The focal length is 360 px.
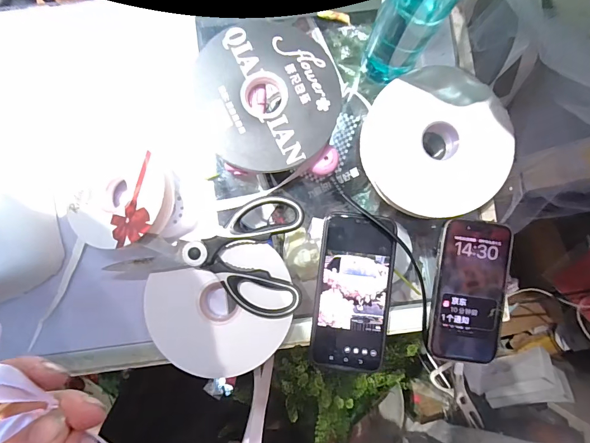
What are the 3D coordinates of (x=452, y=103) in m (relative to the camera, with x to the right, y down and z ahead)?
(0.160, -0.120, 0.363)

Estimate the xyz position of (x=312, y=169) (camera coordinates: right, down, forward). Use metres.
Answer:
(0.018, -0.053, 0.367)

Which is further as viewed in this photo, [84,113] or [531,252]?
[531,252]

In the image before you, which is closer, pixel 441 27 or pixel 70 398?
pixel 70 398

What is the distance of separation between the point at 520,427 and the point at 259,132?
115.1cm

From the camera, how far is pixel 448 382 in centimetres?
95.9

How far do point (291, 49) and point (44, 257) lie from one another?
1.049 feet

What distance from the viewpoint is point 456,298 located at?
37.0 cm

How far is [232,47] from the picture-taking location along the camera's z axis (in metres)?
0.351

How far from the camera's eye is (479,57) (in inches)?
16.84

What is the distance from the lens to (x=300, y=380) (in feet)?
1.721

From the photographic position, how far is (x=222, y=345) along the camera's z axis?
35.4 centimetres

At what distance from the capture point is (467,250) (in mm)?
371

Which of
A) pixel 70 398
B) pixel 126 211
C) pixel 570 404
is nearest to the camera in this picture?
pixel 70 398

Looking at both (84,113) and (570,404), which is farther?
(570,404)

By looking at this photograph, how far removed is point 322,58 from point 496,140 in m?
0.195

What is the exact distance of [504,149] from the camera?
36.3 centimetres

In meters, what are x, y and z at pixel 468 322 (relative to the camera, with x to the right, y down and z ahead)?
(0.180, 0.105, 0.368)

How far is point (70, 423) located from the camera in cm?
15.5

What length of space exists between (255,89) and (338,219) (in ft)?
0.516

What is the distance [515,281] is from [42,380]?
1.058 m

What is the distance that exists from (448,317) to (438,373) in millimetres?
706

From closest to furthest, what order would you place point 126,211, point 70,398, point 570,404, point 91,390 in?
point 70,398, point 126,211, point 570,404, point 91,390
